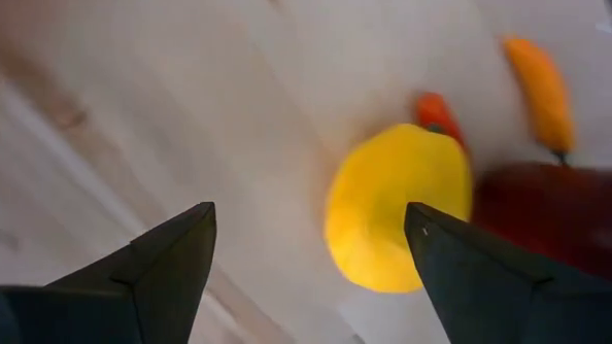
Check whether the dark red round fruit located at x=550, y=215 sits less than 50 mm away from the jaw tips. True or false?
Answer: False
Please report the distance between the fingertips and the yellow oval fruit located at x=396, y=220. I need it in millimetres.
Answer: About 40 mm from the yellow oval fruit located at x=396, y=220.
